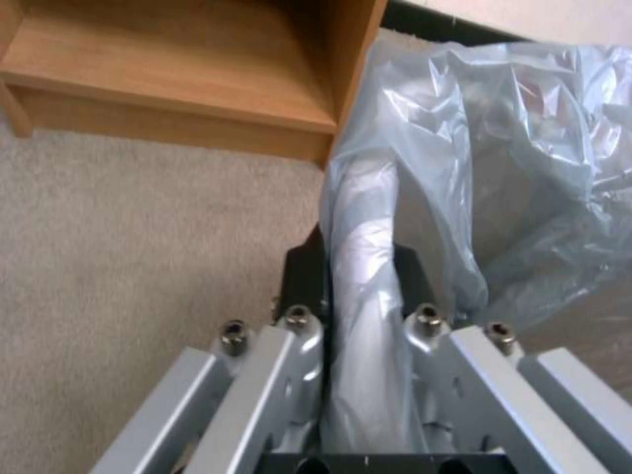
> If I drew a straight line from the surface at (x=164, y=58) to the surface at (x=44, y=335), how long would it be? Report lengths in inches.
About 10.4 in
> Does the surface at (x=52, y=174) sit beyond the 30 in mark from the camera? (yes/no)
No
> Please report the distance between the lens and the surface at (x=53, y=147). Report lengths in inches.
About 15.1 in
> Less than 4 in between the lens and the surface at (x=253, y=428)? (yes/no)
Yes
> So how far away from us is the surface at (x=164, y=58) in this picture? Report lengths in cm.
About 39.8 cm
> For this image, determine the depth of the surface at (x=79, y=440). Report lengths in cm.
About 27.5 cm
